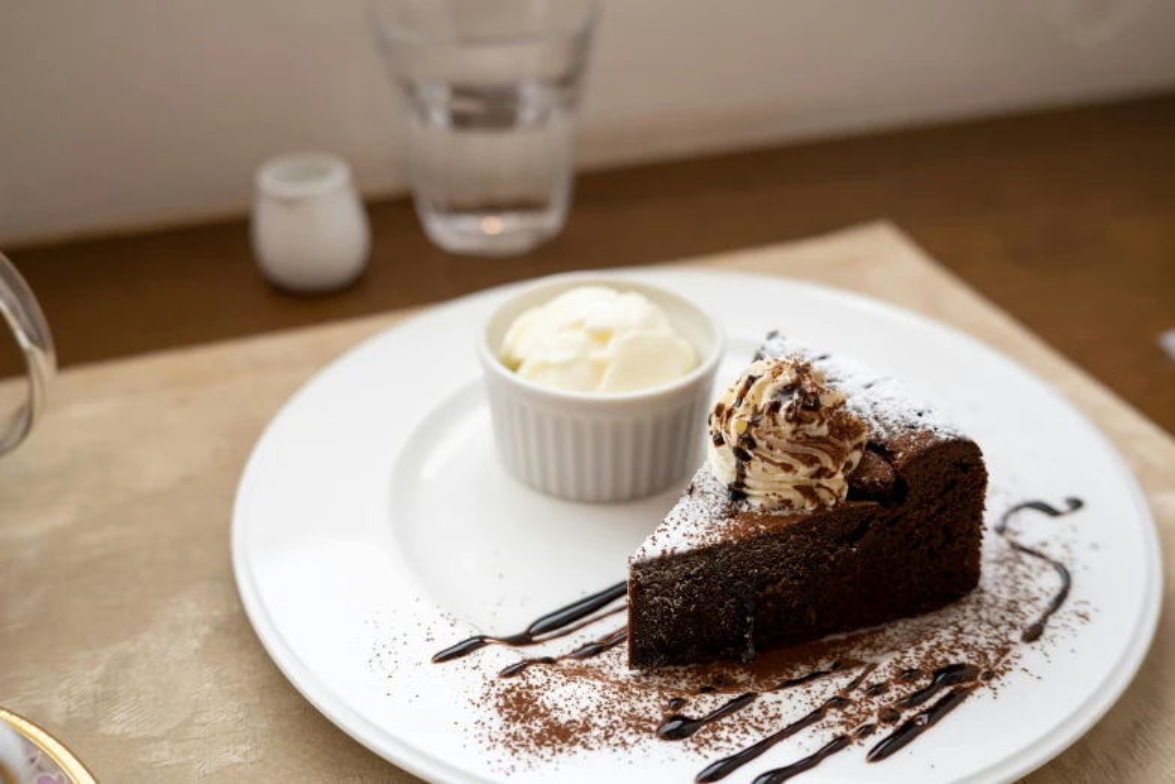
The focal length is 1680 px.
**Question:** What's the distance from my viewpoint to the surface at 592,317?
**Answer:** 499 mm.

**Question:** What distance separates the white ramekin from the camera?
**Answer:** 489 mm.

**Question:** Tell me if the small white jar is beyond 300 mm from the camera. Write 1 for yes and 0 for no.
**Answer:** 1

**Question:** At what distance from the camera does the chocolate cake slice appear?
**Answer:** 449 mm.

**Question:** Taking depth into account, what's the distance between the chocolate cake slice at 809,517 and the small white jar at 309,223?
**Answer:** 240 mm.

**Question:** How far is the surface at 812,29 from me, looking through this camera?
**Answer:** 723 mm.

